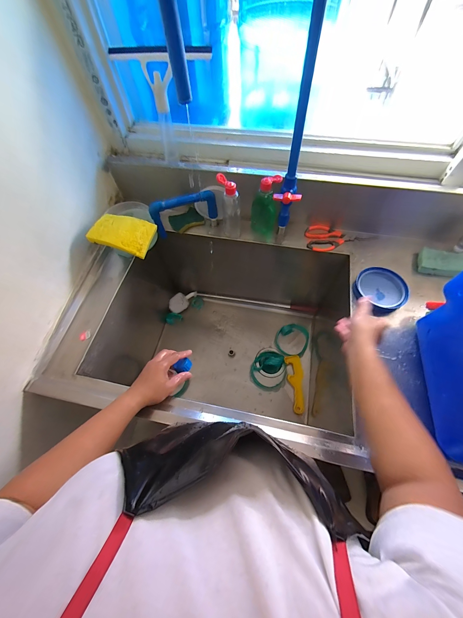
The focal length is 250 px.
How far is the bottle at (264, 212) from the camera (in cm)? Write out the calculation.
Edge pixels: (269, 176), (260, 240)
Actual span ≈ 18.0 cm
Span in pixels = √((269 - 260)² + (240 - 176)²) = 65 px
Depth = focal length × actual span / span in pixels = 250 × 18.0 / 65 = 69.2 cm
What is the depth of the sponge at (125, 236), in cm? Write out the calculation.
Edge pixels: (90, 227), (150, 247)
Actual span ≈ 16.1 cm
Span in pixels = √((150 - 90)² + (247 - 227)²) = 63 px
Depth = focal length × actual span / span in pixels = 250 × 16.1 / 63 = 63.9 cm
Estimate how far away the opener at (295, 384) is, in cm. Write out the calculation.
Edge pixels: (292, 355), (300, 415)
Actual span ≈ 21.9 cm
Span in pixels = √((300 - 292)² + (415 - 355)²) = 61 px
Depth = focal length × actual span / span in pixels = 250 × 21.9 / 61 = 89.8 cm
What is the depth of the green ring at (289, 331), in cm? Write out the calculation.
Edge pixels: (274, 340), (308, 340)
Actual span ≈ 13.5 cm
Span in pixels = 308 - 274 = 34 px
Depth = focal length × actual span / span in pixels = 250 × 13.5 / 34 = 99.3 cm
